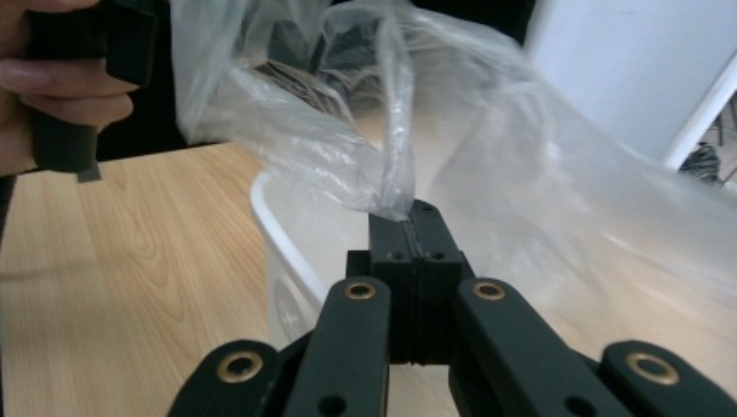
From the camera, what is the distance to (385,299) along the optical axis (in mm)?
68

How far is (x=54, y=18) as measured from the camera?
0.490 ft

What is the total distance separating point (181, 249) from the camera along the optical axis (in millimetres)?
339

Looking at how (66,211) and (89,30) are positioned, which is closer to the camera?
(89,30)

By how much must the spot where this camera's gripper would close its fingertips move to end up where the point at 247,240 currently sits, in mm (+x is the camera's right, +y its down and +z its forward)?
(-124, 25, 250)

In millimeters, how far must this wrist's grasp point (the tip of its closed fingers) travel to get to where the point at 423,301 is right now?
36

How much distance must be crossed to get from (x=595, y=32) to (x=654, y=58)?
23.5 centimetres

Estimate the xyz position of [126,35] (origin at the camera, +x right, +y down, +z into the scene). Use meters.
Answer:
(-0.096, -0.069, 0.149)

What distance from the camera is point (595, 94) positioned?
1564mm

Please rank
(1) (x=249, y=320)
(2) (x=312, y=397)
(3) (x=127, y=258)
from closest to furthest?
(2) (x=312, y=397), (1) (x=249, y=320), (3) (x=127, y=258)

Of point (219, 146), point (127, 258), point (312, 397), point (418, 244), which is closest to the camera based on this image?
point (312, 397)

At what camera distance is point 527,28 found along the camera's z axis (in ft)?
5.36

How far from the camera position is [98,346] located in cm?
25.4

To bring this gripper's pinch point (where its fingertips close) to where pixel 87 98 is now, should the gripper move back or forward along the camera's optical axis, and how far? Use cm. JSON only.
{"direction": "forward", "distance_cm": 5.6}

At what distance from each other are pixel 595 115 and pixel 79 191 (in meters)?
1.78

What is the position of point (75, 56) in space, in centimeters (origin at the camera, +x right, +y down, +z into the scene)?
(-12.5, -6.5, 16.0)

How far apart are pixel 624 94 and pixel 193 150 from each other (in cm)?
165.1

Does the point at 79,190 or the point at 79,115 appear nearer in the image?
the point at 79,115

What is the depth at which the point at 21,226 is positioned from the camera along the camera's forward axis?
1.086 ft

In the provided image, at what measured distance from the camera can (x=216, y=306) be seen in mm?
295

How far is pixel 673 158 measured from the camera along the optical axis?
65.25 inches

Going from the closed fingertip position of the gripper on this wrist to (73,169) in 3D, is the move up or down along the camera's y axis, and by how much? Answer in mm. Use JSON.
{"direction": "up", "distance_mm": 26}

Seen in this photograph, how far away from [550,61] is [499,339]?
1.88 m

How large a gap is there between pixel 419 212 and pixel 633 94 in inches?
69.85

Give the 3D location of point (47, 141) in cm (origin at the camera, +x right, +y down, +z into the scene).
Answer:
(-14.9, -3.1, 17.5)

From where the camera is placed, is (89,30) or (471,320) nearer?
(471,320)

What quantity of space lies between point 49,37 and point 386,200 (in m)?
0.16
